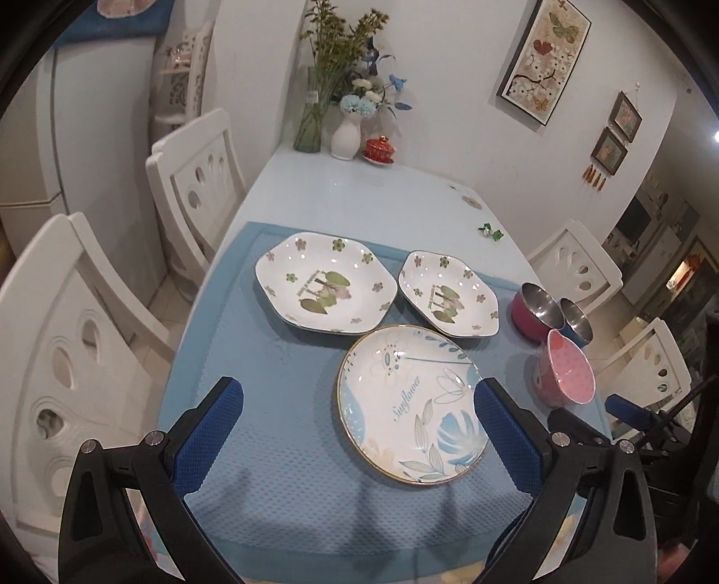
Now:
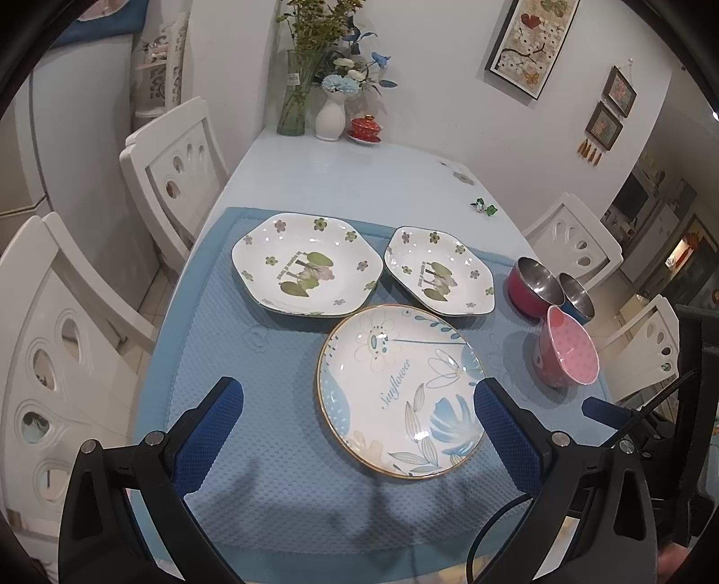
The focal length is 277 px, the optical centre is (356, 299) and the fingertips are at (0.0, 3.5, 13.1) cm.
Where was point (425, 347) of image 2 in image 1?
[434, 365]
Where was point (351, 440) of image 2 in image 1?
[366, 448]
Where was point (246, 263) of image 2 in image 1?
[268, 278]
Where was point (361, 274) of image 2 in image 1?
[376, 295]
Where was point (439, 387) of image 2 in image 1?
[446, 403]
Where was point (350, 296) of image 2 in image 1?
[366, 316]
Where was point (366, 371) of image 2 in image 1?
[380, 386]
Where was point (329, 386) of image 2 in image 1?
[347, 399]
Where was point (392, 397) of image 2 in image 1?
[403, 411]
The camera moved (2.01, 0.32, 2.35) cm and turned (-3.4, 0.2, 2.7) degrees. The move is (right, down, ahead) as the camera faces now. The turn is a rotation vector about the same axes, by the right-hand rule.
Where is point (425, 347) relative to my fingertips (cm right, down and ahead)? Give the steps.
In image 1: (434, 365)
Lens distortion: too large to triangulate
Estimated depth ≈ 33.0 cm
Right of the camera ≈ 8.5 cm
Down from the camera ≈ 5.8 cm
From the fingertips = (right, down, depth) − fingertips = (8.5, 5.8, 33.0) − (0.0, 3.5, 13.1) = (8.5, 2.3, 19.9) cm
Would the fingertips close on that exact spot? no
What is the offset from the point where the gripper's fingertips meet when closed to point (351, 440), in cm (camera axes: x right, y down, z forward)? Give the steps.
In image 1: (366, 448)
Lens distortion: too large to triangulate
Estimated depth ≈ 22.9 cm
Right of the camera ≈ -0.5 cm
Down from the camera ≈ 12.8 cm
From the fingertips = (right, down, depth) − fingertips = (-0.5, 12.8, 22.9) − (0.0, 3.5, 13.1) = (-0.5, 9.3, 9.8) cm
Would the fingertips close on that exact spot? no
